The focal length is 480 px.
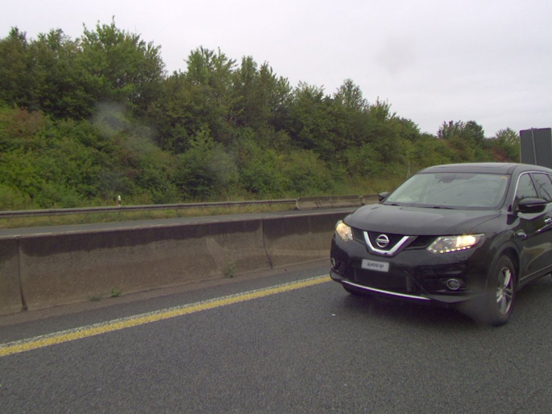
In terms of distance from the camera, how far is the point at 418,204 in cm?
609

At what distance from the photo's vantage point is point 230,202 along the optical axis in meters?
31.7

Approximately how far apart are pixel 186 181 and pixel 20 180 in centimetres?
1140

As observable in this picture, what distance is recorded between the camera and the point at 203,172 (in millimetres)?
33795

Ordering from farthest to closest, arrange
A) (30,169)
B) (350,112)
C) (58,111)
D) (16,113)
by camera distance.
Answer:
1. (350,112)
2. (58,111)
3. (16,113)
4. (30,169)

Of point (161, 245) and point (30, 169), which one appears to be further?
point (30, 169)

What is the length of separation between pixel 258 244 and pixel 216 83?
122 ft

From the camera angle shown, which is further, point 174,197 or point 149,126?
point 149,126

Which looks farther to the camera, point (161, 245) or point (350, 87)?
point (350, 87)

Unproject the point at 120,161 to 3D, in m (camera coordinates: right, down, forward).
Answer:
(-10.31, -2.87, 31.06)

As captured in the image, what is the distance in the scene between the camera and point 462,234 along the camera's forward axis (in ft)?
16.9

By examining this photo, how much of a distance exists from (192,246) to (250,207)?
2623 centimetres

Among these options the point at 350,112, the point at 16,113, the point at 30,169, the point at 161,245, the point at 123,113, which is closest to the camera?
the point at 161,245

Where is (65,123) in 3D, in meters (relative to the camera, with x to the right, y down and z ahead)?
(-13.51, -5.09, 29.34)

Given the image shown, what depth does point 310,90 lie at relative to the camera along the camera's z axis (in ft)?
176

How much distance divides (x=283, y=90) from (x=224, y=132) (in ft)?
35.4

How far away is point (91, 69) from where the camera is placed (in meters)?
39.1

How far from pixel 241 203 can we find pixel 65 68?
14.9 m

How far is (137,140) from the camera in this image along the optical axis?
35832 millimetres

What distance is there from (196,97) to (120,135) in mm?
9776

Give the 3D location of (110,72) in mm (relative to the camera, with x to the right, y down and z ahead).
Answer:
(-13209, -10364, 36772)

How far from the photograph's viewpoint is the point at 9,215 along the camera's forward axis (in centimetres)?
2134

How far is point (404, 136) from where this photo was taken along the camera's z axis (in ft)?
238
